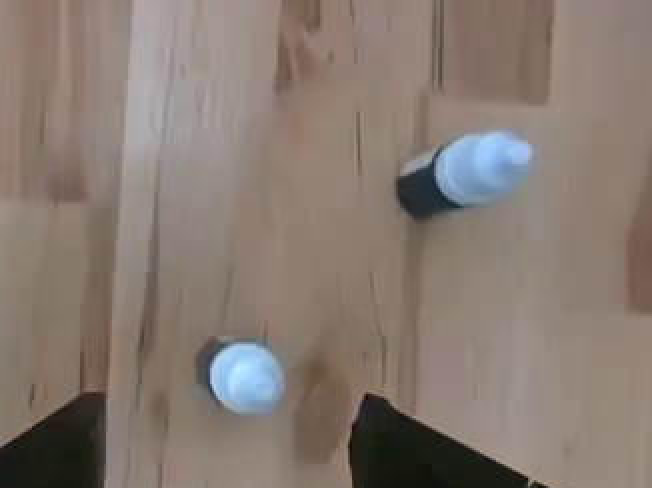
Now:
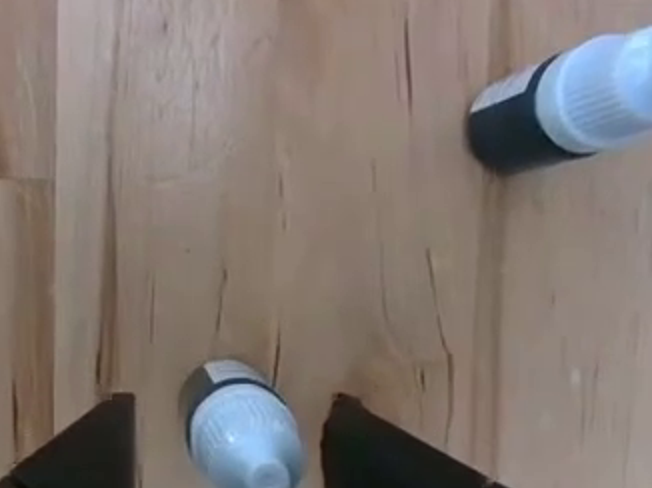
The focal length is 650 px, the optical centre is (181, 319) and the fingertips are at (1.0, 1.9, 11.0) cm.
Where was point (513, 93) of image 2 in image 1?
[423, 165]
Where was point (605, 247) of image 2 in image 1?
[488, 270]
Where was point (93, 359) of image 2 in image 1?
[138, 328]
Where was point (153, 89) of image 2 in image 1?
[188, 150]
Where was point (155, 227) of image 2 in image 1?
[185, 242]
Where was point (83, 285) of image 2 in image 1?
[134, 279]
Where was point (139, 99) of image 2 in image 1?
[178, 156]
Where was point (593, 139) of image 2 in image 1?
[469, 197]
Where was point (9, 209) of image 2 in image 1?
[86, 225]
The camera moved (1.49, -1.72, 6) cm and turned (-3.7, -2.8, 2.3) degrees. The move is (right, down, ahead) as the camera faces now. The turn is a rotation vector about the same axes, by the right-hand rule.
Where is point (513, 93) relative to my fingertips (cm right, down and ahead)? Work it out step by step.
Same point in image 1: (423, 165)
Lens distortion: small
With the camera's turn undone = (423, 165) rotated by (3.7, 2.8, -2.3) degrees = (457, 106)
Shift in x = 457 − 513 = -56 px
Pixels from centre = 457 − 181 = 276 px
Depth = (focal length × move right − pixels from centre × move ahead) ÷ shift = (650 × 1.49 − 276 × 6) ÷ (-56) = (968.5 − 1656) ÷ (-56) = -687.5 ÷ (-56) = 12.3 cm
Right of the camera = (x − centre x) × depth ÷ focal length = (513 − 181) × 12.3 ÷ 650 = 6.3 cm
Down from the camera = (y − centre y) × depth ÷ focal length = (93 − 319) × 12.3 ÷ 650 = -4.3 cm
From the fingertips = (right, down, depth) − fingertips = (6.3, -4.3, 12.3) − (1.0, 1.9, 11.0) = (5.3, -6.2, 1.3) cm
Would closing now pinch that exact spot? no
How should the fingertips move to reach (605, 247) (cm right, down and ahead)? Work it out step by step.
Same point in image 1: (488, 270)
Lens distortion: small
With the camera's turn undone = (488, 270) rotated by (3.7, 2.8, -2.3) degrees = (527, 212)
Shift in x = 527 − 605 = -78 px
Pixels from centre = 527 − 181 = 346 px
Depth = (focal length × move right − pixels from centre × move ahead) ÷ shift = (650 × 1.49 − 346 × 6) ÷ (-78) = (968.5 − 2076) ÷ (-78) = -1107.5 ÷ (-78) = 14.2 cm
Right of the camera = (x − centre x) × depth ÷ focal length = (605 − 181) × 14.2 ÷ 650 = 9.3 cm
Down from the camera = (y − centre y) × depth ÷ focal length = (247 − 319) × 14.2 ÷ 650 = -1.6 cm
From the fingertips = (right, down, depth) − fingertips = (9.3, -1.6, 14.2) − (1.0, 1.9, 11.0) = (8.3, -3.5, 3.2) cm
Would closing now pinch that exact spot? no
